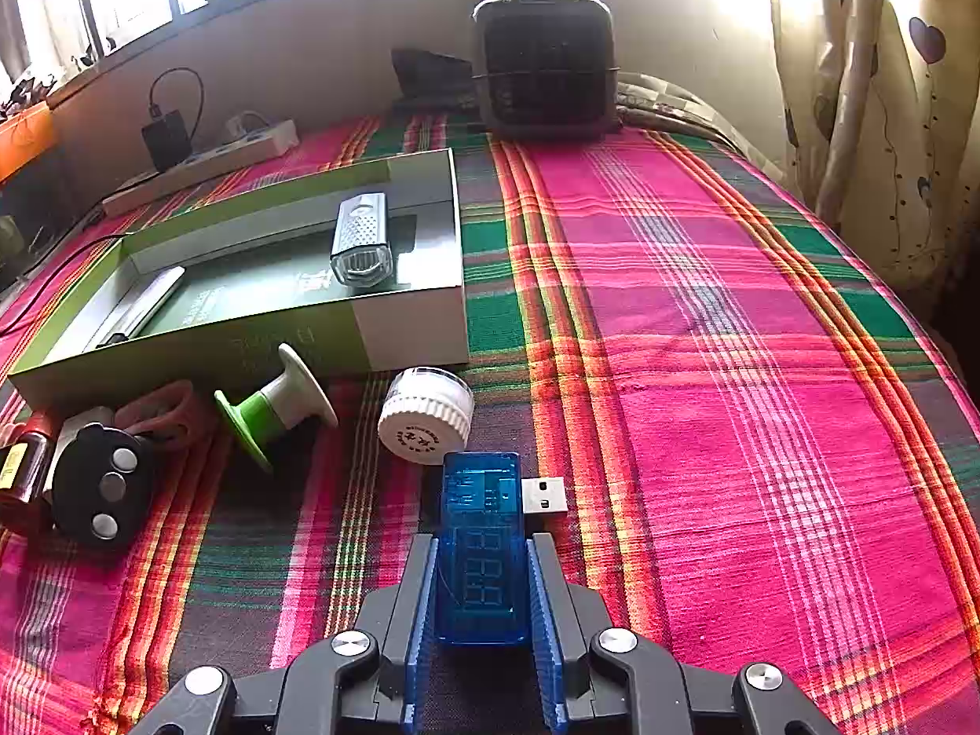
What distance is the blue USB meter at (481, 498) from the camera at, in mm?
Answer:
Close to 127 mm.
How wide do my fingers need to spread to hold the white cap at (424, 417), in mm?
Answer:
27 mm or so.
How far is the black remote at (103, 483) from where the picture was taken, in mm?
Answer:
Maybe 137 mm.
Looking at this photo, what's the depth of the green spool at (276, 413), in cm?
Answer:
Somewhere near 14.7 cm.
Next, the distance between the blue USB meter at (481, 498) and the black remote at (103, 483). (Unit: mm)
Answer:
Roughly 137 mm.
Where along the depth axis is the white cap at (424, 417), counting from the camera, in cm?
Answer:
Roughly 13.6 cm from the viewpoint.
